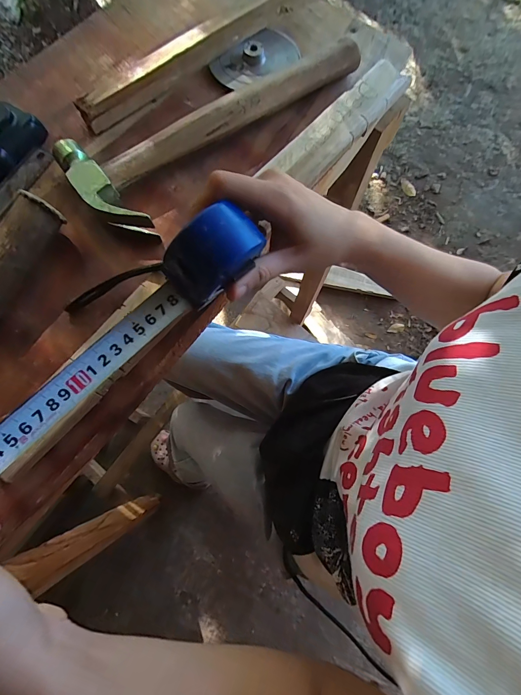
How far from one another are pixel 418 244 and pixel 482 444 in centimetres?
19.1

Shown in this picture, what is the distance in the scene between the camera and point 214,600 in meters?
0.99

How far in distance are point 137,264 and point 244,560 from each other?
1042mm

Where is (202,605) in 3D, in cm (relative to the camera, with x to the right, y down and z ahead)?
(-17.0, 76.3, 98.3)

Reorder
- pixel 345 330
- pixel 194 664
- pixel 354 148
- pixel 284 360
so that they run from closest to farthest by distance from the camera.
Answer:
pixel 194 664, pixel 354 148, pixel 284 360, pixel 345 330

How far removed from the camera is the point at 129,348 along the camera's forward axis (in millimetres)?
221

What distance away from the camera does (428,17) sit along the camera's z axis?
4.465 ft

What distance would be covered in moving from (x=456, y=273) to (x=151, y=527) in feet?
3.44

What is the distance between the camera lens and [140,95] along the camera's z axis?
12.93 inches

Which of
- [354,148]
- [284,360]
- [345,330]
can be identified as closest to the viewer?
[354,148]

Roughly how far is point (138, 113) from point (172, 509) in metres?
1.04

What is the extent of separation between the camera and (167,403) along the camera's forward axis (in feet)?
3.19

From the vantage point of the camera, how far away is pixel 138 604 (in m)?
0.98

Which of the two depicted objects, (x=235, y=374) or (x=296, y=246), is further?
(x=235, y=374)

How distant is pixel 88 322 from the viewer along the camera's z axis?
28.0 cm

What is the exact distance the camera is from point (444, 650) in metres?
0.14

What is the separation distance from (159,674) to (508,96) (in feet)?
6.42

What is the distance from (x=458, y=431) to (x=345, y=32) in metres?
0.45

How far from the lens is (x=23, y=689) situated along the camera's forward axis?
0.516 ft

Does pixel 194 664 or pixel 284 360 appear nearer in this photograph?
pixel 194 664

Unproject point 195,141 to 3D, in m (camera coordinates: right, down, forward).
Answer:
(-0.060, -0.188, 0.304)

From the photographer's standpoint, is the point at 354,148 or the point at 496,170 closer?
the point at 354,148

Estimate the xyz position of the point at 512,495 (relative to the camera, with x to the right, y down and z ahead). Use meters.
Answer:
(0.116, 0.068, 0.153)
